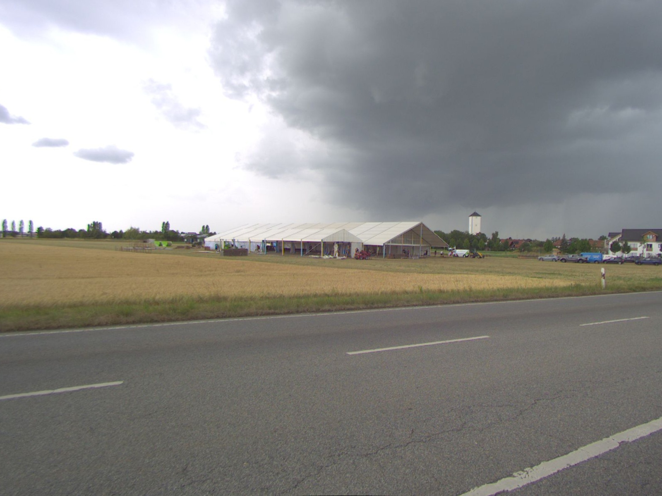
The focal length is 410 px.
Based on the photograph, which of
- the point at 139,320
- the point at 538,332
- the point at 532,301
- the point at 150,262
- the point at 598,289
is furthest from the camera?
the point at 150,262

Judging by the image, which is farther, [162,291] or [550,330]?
[162,291]

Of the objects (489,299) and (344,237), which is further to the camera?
(344,237)

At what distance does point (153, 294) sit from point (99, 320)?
416cm

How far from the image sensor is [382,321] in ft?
28.5

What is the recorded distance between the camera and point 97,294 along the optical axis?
1183 cm

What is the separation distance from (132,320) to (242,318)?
216 centimetres

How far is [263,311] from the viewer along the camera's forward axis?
32.0 ft

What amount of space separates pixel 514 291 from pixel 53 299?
1439 centimetres

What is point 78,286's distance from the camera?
1338 centimetres

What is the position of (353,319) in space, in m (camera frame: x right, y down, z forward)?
(0.51, 1.49, 8.84)

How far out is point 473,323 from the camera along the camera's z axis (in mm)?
8404

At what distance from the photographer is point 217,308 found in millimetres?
9493

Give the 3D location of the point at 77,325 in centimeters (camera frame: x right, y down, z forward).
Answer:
(-482, 141, 796)

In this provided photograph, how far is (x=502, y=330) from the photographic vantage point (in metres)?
7.70

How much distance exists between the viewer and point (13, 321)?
25.5 feet

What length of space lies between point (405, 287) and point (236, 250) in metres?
59.0

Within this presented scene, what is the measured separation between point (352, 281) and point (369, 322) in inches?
388

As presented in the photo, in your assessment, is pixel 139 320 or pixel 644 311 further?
pixel 644 311

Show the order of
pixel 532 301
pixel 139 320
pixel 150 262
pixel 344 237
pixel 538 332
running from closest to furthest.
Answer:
pixel 538 332, pixel 139 320, pixel 532 301, pixel 150 262, pixel 344 237

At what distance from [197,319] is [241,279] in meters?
8.55

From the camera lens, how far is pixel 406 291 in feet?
47.5

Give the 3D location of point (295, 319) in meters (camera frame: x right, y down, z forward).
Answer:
(-0.76, 1.48, 8.80)
